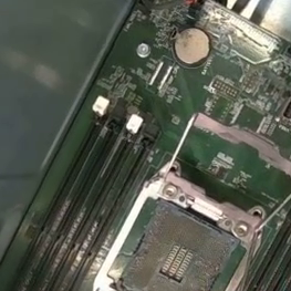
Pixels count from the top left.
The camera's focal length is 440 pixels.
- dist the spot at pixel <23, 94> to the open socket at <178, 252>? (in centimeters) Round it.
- about 12 centimetres
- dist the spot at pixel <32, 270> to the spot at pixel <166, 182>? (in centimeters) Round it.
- about 10 centimetres
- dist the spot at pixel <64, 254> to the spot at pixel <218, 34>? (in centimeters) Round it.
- about 16 centimetres
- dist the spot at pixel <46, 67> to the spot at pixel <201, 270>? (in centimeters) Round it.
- about 14 centimetres
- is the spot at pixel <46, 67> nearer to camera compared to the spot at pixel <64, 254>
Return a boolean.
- true
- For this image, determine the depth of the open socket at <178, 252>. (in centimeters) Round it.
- about 25 centimetres
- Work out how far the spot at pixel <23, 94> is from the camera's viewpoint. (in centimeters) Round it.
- about 19 centimetres
